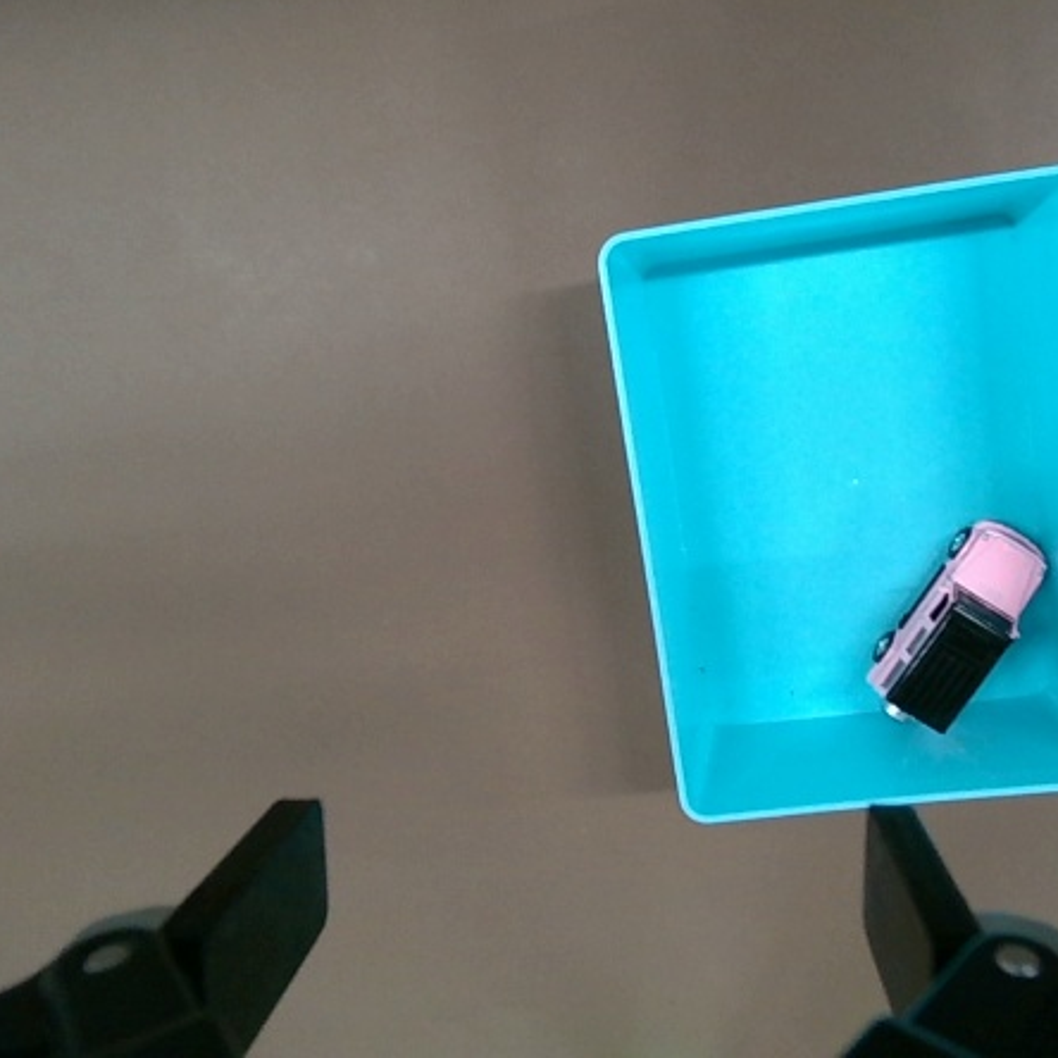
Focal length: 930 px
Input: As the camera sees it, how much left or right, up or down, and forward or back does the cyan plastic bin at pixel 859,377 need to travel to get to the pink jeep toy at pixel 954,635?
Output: 4.0 centimetres to the right; 14.9 centimetres down; 6.0 centimetres back.
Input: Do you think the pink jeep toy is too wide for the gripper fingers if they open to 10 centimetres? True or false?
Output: False.
